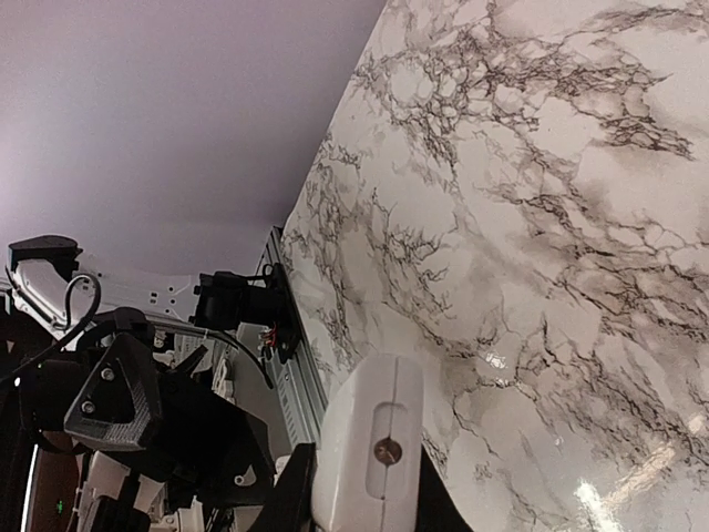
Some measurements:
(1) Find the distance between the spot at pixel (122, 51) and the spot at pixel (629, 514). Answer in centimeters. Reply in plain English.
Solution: About 81.4 cm apart.
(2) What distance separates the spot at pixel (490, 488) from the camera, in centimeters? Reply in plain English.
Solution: Roughly 21.5 cm from the viewpoint.
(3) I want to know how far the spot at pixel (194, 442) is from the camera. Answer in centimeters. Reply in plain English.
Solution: Its depth is about 20.4 cm.
